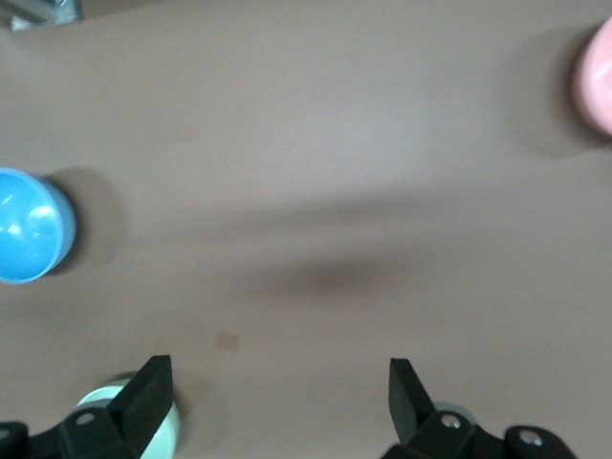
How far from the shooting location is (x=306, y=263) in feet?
1.493

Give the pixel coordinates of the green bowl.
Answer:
(165,422)

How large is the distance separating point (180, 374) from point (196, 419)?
69mm

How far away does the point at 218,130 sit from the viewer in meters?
0.441

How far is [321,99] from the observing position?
423 mm

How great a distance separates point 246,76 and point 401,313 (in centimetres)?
33.7

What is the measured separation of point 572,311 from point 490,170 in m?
0.194

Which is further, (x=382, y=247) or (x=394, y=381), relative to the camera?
(x=382, y=247)

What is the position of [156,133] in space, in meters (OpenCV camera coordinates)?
(-0.185, -0.119, 0.449)

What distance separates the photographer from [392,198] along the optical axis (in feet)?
1.418

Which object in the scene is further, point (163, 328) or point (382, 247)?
point (163, 328)

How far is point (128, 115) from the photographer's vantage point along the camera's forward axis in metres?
0.449

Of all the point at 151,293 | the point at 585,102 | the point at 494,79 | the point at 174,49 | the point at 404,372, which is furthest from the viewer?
the point at 151,293

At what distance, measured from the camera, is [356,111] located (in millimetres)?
421

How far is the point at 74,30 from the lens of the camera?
1.444 ft

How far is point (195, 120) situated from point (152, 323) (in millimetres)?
270

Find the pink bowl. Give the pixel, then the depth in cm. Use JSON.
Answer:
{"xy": [595, 76], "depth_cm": 37.2}

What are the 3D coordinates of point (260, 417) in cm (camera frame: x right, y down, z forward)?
(-6.4, 25.1, 49.5)

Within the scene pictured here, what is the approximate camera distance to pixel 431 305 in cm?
44.7
